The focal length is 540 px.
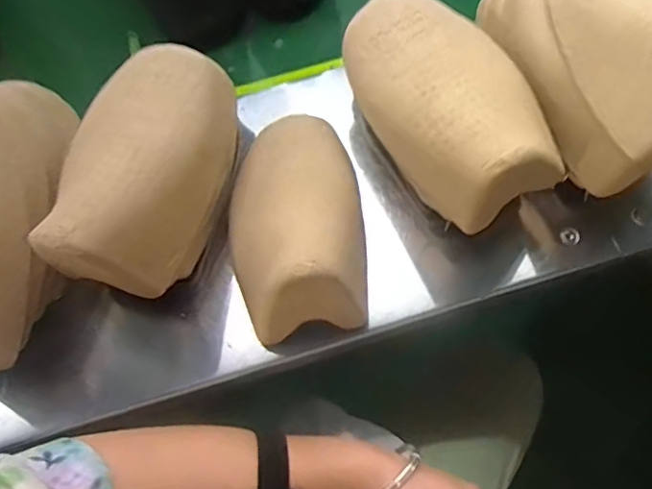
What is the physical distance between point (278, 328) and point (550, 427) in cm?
90.1

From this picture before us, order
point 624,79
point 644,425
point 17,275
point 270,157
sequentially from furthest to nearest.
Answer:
point 644,425, point 270,157, point 17,275, point 624,79

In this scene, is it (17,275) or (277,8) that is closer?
(17,275)

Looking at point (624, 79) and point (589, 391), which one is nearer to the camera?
point (624, 79)

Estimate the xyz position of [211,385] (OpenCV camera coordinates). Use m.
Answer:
(-0.083, 0.103, 0.400)

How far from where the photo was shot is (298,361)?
1.340 feet

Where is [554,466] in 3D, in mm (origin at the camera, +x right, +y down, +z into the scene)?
(453, 439, 1044)

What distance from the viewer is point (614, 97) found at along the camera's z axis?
329 millimetres

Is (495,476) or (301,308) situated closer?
(301,308)

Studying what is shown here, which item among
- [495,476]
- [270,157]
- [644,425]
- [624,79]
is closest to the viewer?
[624,79]

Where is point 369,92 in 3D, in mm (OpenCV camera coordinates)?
(31, -108, 385)

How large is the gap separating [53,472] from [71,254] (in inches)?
4.90

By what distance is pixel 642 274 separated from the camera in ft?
3.40

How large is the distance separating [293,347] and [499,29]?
0.29m

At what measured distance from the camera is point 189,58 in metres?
0.38

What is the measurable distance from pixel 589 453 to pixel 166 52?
1.06m

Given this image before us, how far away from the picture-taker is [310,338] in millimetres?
402

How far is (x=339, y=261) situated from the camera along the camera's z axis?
1.124 ft

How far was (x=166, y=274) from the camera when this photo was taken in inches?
15.02

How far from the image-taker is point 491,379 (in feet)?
1.91

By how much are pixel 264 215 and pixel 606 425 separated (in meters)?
0.96

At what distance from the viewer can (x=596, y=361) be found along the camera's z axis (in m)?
1.07
